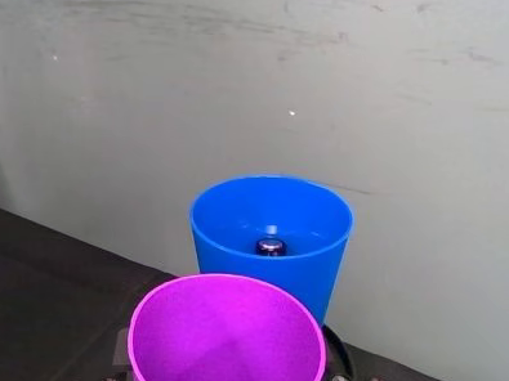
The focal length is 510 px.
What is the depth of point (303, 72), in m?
0.596
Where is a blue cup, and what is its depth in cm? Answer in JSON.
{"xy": [242, 216], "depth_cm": 22.6}
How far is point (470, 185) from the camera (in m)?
0.550
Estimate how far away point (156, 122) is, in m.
0.754
